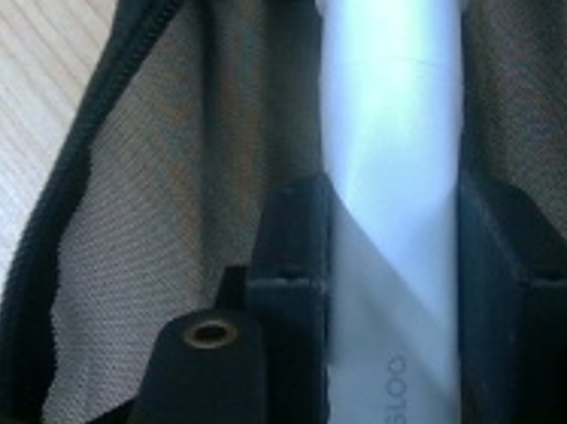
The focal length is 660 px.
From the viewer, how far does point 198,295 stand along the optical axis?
0.150 m

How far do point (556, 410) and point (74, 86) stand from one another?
0.442 feet

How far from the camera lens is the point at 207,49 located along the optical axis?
165 millimetres

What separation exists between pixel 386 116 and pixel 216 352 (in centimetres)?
4.9

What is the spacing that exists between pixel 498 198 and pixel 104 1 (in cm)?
12.0

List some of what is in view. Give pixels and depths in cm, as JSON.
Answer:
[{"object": "white glue stick", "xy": [389, 216], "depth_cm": 9.8}]

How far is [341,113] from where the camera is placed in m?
0.107

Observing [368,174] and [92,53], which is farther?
[92,53]

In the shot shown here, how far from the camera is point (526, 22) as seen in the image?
0.160 m

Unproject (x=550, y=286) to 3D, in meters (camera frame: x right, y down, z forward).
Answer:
(0.031, 0.008, 0.073)

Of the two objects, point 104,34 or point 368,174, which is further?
point 104,34

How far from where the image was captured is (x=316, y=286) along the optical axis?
0.078 m

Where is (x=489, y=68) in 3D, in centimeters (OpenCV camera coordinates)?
(5.1, -3.5, 15.8)

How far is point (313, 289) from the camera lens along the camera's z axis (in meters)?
0.077

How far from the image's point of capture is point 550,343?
75 millimetres

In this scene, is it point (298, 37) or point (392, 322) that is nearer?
point (392, 322)

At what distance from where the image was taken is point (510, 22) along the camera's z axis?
16.0 cm

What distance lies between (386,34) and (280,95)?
5.8cm
